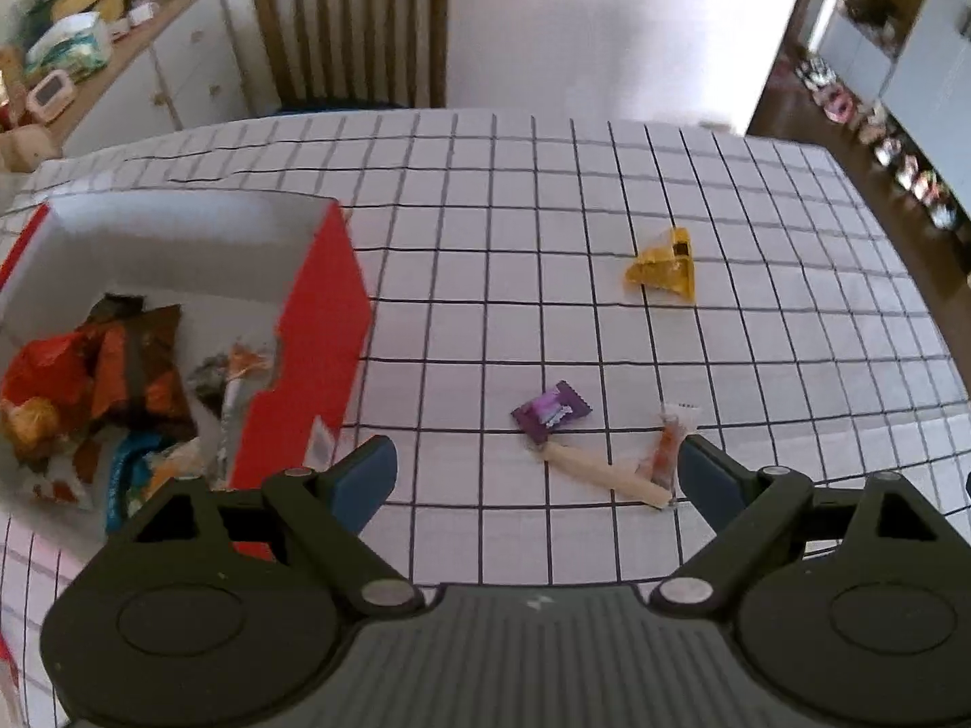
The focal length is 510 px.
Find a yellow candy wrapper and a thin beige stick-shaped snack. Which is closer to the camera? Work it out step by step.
Yellow candy wrapper: pixel (665, 265), depth: about 33.7 cm
Thin beige stick-shaped snack: pixel (575, 461), depth: about 27.9 cm
Comparison: 27.9 < 33.7
Answer: thin beige stick-shaped snack
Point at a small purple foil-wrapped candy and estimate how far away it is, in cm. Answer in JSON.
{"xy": [560, 406], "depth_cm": 29.6}
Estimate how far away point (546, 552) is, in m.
0.26
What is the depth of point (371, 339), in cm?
31.8
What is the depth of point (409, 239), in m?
0.37
